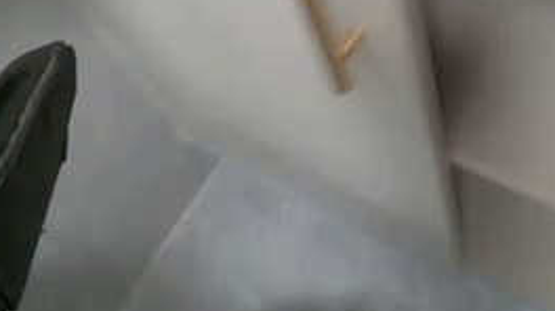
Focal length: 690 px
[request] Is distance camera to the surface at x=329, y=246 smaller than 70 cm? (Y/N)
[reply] N
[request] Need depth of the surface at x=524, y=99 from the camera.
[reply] ~58.2 cm
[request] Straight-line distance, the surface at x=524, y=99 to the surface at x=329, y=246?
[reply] ~47.8 cm
